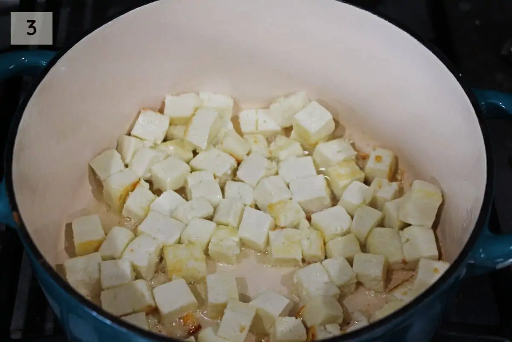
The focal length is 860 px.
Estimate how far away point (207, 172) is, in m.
0.41
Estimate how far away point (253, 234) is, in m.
0.39
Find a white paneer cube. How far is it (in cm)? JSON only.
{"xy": [128, 298], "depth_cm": 37.0}
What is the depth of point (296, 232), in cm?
39.3
